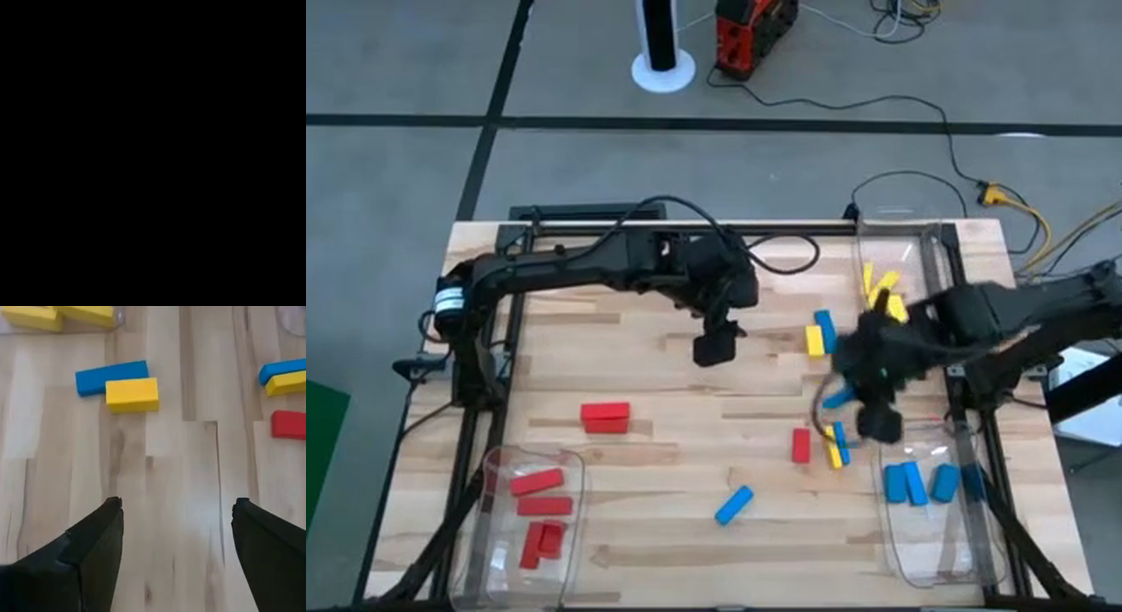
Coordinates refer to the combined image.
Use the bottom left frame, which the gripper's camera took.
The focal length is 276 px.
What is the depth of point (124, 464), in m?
0.33
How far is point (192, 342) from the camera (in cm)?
36.7
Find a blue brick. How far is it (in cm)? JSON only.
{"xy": [110, 378], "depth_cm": 34.0}
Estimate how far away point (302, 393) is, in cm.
34.5
